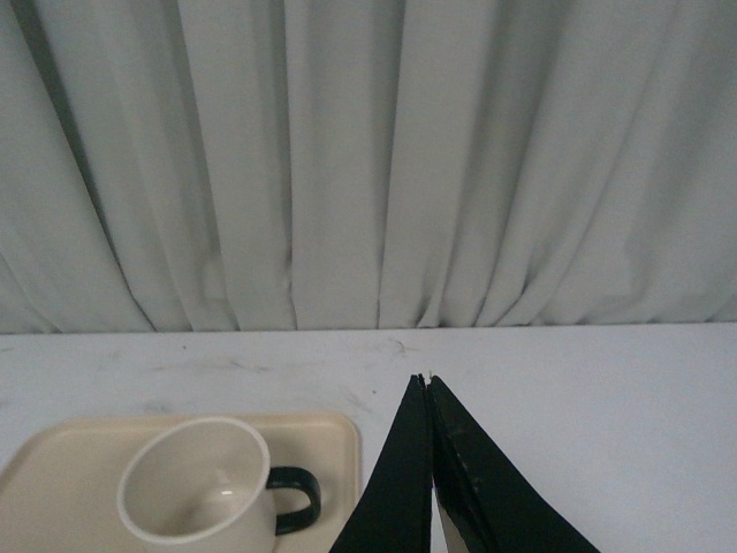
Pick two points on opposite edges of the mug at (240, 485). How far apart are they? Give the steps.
Real size ≈ 12.7 cm
Edges: (119, 485), (318, 485)
Size in pixels = 318 - 119 = 199 px
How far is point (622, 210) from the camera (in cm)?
46.0
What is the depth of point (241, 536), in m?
0.284
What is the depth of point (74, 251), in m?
0.478
